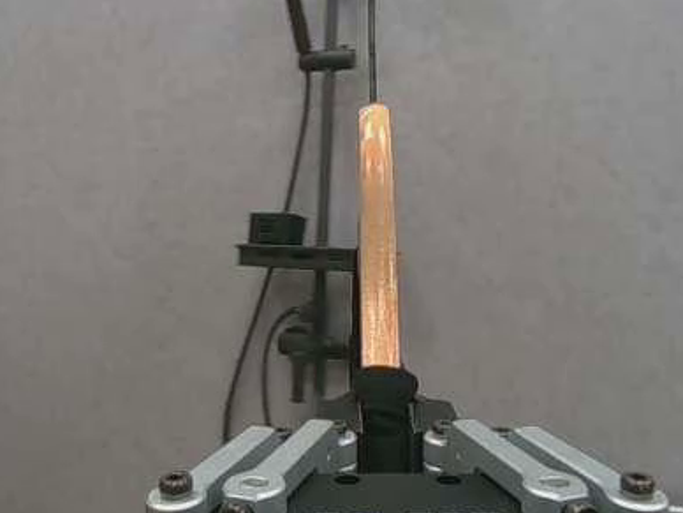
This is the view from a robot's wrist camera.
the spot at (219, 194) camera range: 121.7 cm
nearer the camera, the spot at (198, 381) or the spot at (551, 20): The spot at (551, 20)
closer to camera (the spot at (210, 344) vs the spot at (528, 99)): The spot at (528, 99)
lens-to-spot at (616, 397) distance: 95.6 cm
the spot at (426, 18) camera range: 105.7 cm
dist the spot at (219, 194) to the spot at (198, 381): 37.8 cm
